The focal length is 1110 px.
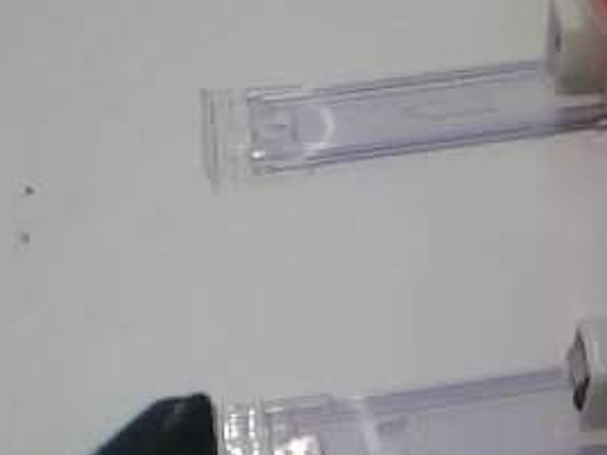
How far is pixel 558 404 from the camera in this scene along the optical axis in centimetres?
33.5

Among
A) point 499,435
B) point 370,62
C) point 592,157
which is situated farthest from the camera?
point 370,62

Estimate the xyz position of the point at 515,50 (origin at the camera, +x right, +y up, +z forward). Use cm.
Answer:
(8.1, 6.8, 41.8)

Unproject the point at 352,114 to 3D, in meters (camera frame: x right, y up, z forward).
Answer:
(0.018, 0.042, 0.411)

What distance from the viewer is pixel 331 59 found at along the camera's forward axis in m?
0.428

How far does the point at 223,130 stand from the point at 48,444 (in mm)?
127

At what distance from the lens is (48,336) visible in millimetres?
376

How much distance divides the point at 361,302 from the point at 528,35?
13.2 centimetres

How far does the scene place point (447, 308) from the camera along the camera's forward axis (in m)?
0.360

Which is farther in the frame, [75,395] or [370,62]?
[370,62]

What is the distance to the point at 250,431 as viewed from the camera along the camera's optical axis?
13.65 inches

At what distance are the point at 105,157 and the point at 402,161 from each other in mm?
107

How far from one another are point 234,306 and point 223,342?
0.013 meters

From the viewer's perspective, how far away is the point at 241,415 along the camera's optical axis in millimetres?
350

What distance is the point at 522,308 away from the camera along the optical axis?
355mm

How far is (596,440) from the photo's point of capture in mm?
319

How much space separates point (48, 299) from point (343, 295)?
0.318 feet

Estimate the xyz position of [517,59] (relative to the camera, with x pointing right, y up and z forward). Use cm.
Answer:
(8.1, 6.4, 41.4)

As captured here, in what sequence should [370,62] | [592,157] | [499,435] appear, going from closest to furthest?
[499,435] < [592,157] < [370,62]

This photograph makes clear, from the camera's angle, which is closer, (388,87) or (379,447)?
(379,447)

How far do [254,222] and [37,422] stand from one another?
9.3cm

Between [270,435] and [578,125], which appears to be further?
[578,125]

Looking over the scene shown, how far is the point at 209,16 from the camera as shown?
0.449 metres
